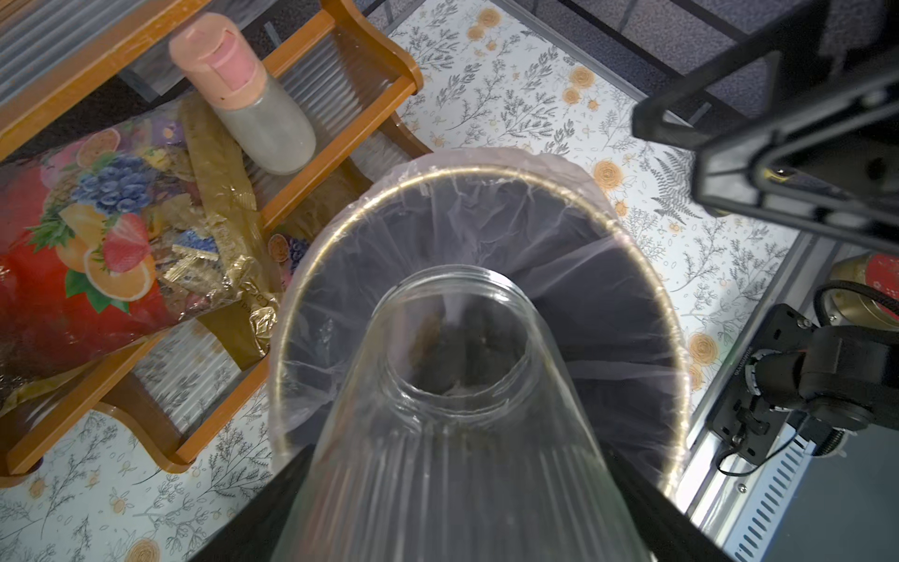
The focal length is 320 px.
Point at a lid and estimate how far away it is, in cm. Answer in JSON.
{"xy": [210, 51], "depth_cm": 21.4}
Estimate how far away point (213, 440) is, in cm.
40.5
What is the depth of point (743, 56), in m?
0.145
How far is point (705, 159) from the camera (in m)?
0.082
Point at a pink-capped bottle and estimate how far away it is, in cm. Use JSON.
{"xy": [260, 114], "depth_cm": 25.8}
